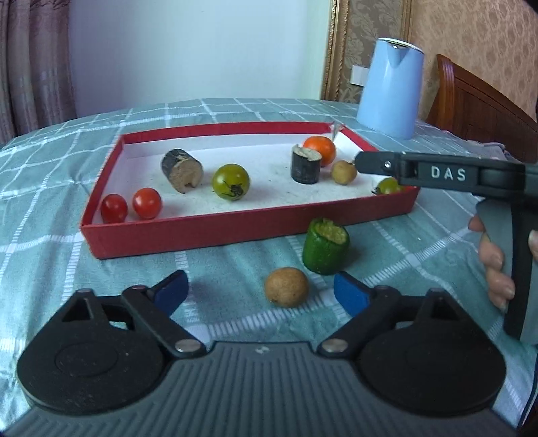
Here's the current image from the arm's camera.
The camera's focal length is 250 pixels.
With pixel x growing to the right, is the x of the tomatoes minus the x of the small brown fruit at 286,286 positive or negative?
Negative.
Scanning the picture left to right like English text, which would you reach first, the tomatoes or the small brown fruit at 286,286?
The tomatoes.
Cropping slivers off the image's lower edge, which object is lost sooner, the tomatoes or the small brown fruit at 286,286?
The small brown fruit.
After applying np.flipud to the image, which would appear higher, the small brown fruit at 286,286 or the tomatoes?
The small brown fruit.
